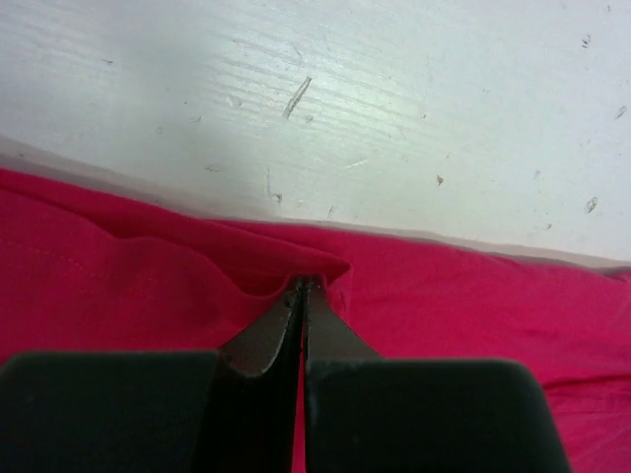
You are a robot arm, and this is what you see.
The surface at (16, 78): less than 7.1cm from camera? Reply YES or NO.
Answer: NO
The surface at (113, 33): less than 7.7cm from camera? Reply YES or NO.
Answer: NO
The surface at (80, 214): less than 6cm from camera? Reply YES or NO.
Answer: NO
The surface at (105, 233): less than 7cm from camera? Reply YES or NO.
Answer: NO
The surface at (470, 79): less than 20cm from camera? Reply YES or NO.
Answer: YES
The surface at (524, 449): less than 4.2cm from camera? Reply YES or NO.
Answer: YES
